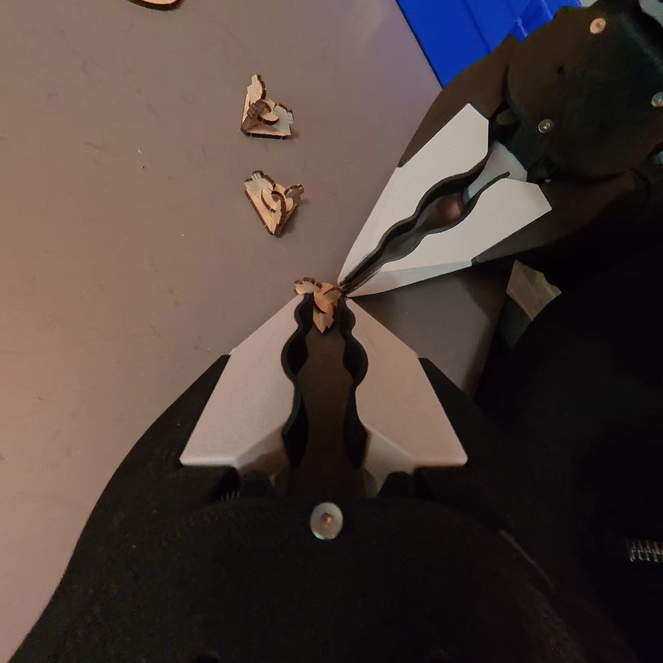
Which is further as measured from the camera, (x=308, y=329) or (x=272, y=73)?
(x=272, y=73)

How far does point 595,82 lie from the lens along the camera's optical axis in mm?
118

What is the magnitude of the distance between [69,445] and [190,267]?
8.0 centimetres

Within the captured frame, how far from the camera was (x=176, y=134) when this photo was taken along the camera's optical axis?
0.458 feet

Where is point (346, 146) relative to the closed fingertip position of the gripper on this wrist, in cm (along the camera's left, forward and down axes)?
(-1.1, 5.5, -12.4)

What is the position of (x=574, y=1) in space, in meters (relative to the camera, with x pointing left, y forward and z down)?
(-0.304, 0.347, -0.412)

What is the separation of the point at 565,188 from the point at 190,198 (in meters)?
0.17

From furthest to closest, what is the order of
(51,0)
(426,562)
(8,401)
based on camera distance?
(51,0) > (8,401) > (426,562)

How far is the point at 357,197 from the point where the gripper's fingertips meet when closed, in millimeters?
97

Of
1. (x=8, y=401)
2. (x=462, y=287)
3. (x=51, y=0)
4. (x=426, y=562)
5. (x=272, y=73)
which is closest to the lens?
(x=426, y=562)

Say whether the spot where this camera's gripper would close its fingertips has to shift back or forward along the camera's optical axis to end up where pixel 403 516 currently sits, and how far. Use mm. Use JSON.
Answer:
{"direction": "back", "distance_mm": 102}

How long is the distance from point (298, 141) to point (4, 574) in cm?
23.3

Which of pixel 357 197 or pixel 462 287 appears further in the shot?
pixel 462 287

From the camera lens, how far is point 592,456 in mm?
140

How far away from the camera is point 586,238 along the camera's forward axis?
0.23 meters

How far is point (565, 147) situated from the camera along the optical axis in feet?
0.40

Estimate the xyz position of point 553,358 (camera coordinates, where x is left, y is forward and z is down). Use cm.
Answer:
(-14.3, 17.9, 1.8)

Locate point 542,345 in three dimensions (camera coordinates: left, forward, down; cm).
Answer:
(-14.6, 19.2, 0.9)

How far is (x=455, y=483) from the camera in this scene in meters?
0.06

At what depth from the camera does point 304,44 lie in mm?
210

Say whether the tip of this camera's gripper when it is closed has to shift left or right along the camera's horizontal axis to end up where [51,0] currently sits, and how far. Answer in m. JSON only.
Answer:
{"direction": "left", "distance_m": 0.124}

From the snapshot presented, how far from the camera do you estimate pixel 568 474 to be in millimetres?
143

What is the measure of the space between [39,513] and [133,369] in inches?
1.94

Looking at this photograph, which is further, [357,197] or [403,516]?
[357,197]

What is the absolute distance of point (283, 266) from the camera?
15.5cm

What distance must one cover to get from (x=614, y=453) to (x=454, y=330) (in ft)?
0.38

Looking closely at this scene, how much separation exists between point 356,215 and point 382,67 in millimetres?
181
